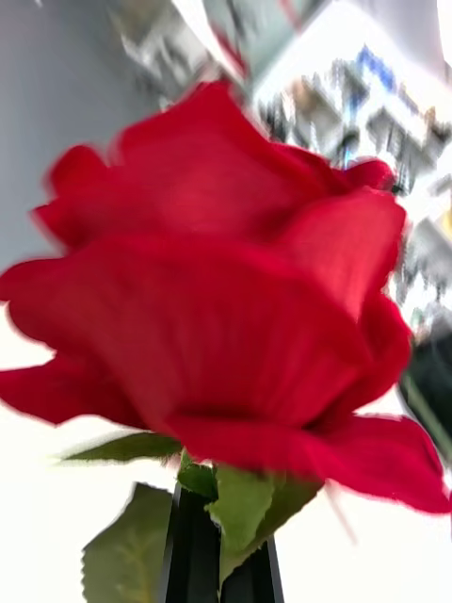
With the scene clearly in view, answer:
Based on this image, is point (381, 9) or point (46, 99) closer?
point (46, 99)

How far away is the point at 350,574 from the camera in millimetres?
545

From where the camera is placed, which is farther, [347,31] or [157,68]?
[347,31]

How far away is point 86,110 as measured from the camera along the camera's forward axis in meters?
2.65

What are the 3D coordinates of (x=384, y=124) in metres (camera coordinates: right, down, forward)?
(2.141, -2.364, 4.882)

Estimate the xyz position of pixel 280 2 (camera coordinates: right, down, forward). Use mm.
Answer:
(754, -4034, 4909)

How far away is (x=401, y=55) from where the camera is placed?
186.53 inches

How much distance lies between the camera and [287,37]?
5315 millimetres

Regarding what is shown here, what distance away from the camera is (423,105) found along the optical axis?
4716mm

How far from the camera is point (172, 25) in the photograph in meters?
4.05

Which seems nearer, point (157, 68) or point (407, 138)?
point (157, 68)

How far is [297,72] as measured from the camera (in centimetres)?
524.7

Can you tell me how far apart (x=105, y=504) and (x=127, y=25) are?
5.19 m

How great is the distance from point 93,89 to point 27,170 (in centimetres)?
159.3

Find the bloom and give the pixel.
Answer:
[226, 331]

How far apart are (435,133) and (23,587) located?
19.057 feet

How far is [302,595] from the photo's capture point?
457 millimetres

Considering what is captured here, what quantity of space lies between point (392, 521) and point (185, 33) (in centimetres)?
478.3
